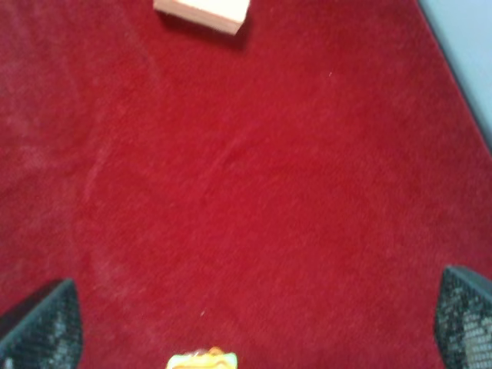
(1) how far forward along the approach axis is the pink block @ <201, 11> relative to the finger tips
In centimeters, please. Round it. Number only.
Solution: 27
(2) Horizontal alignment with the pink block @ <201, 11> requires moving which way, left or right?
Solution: left
